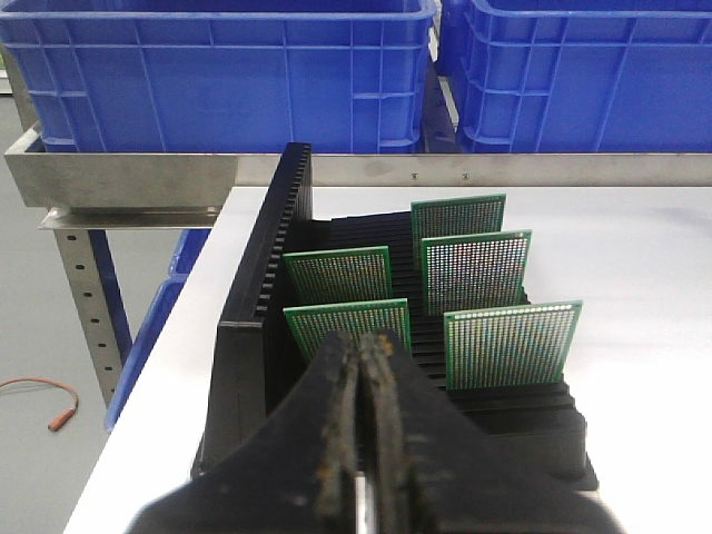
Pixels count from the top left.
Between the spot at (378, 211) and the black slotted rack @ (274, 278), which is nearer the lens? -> black slotted rack @ (274, 278)
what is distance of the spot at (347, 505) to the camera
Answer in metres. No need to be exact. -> 0.07
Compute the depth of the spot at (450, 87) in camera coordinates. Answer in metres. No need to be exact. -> 0.76
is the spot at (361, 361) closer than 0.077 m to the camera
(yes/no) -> No
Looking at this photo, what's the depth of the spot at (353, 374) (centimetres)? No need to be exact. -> 11
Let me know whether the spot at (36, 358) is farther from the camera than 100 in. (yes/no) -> No
